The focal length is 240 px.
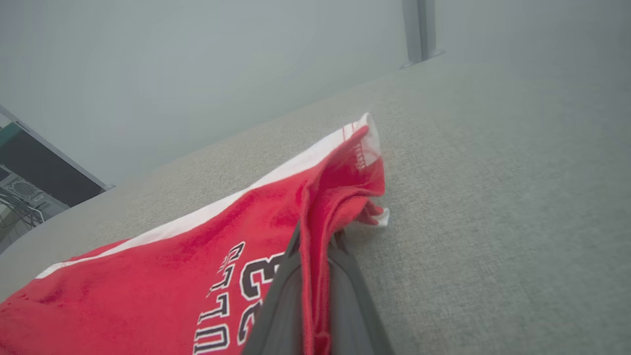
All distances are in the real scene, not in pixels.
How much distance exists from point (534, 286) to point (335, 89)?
571 mm

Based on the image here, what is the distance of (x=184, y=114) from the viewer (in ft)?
2.01

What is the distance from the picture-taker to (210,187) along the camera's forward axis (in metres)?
0.26

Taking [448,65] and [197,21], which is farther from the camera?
[197,21]

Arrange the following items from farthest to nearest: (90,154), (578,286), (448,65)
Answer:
(90,154) → (448,65) → (578,286)

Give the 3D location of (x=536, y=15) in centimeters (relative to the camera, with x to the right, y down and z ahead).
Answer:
(47.7, -39.2, 49.4)

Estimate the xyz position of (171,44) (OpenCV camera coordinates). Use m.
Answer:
(-0.301, -0.321, 0.500)

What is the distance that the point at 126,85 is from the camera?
1.806ft

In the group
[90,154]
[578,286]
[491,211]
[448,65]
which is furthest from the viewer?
[90,154]

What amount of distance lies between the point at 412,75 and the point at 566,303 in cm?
25.6

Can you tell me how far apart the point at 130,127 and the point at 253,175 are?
59.5 centimetres

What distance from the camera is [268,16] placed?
18.88 inches

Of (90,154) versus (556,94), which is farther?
(90,154)

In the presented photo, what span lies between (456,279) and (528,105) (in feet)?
0.51

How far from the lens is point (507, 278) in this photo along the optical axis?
112 millimetres

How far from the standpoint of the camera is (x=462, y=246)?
128 mm

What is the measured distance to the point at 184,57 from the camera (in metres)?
0.52

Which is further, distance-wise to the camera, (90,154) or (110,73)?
(90,154)

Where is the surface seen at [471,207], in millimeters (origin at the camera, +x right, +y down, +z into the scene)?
(90, 6, 140)

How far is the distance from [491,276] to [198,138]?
71.0 cm

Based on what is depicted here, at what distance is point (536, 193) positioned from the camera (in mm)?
132

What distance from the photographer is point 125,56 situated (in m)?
0.51

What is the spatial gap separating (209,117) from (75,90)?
304 millimetres
